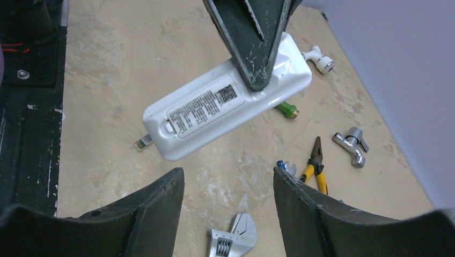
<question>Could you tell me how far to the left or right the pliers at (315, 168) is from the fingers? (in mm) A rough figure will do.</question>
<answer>right: 156</answer>
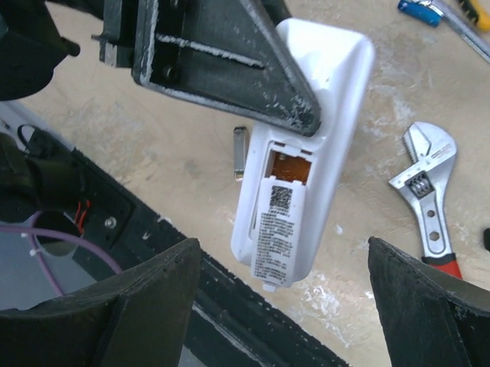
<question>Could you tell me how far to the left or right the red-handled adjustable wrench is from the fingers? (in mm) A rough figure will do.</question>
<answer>right: 124</answer>
